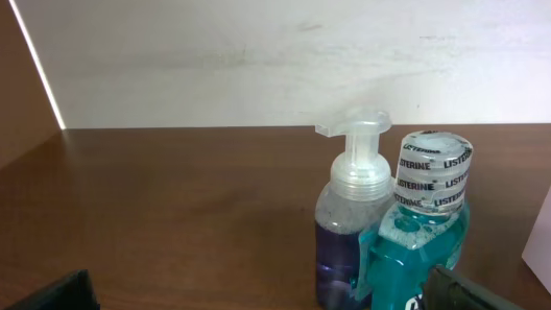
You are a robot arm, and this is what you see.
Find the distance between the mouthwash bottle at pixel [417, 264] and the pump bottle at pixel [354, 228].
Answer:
about 0.070 metres
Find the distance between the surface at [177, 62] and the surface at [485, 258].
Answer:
about 0.540 metres
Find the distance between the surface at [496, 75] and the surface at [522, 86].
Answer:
about 0.046 metres
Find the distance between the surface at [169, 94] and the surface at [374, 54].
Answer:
about 0.373 metres
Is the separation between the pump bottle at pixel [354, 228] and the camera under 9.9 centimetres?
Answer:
nope
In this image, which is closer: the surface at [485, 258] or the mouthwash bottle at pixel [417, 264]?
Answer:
the mouthwash bottle at pixel [417, 264]
